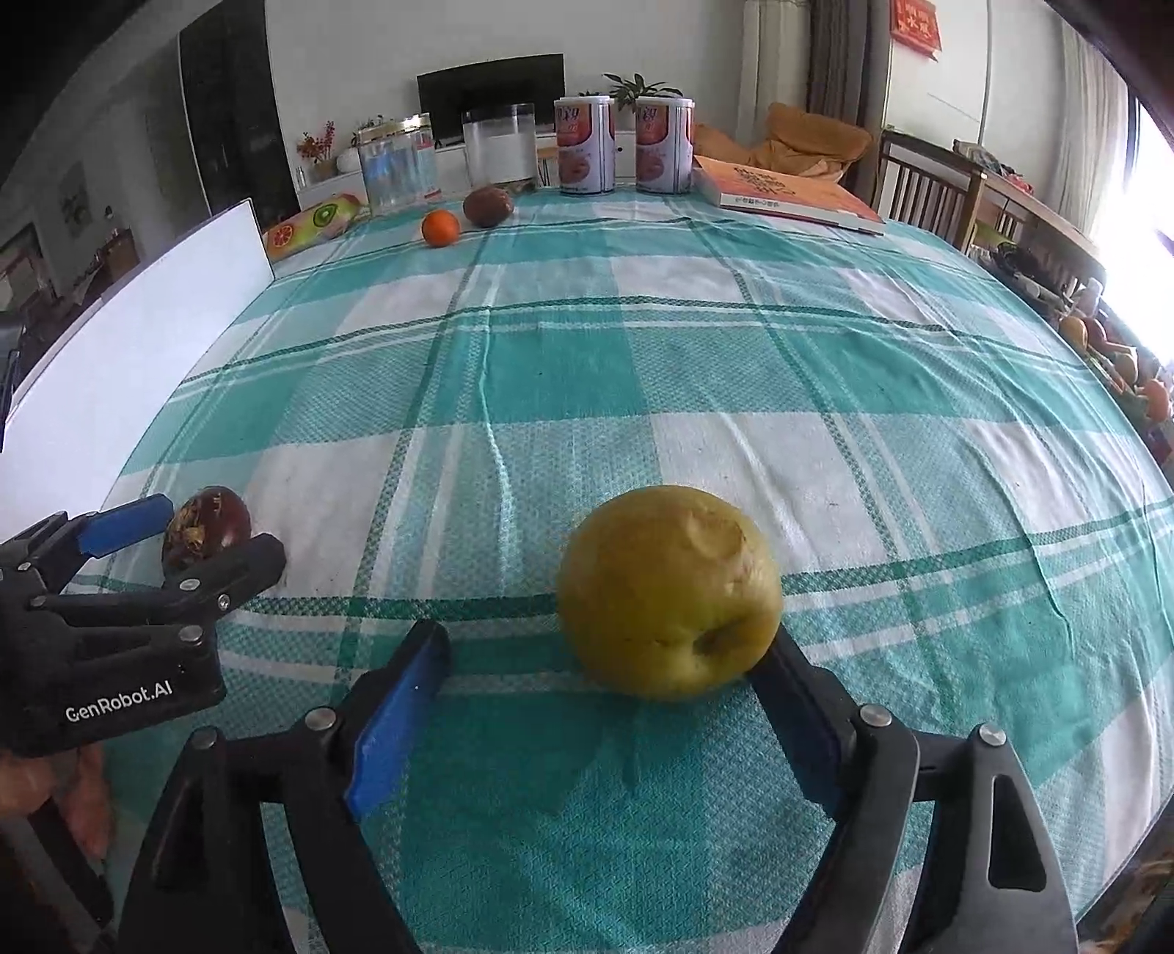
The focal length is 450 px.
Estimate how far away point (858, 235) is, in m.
0.360
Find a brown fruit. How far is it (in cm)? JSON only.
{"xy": [486, 207], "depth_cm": 32.2}
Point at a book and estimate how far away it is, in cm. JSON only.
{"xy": [727, 183], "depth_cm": 37.2}
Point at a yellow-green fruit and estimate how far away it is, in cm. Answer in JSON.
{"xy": [670, 594], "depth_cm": 8.1}
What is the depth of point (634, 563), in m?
0.084
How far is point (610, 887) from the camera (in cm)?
7.7
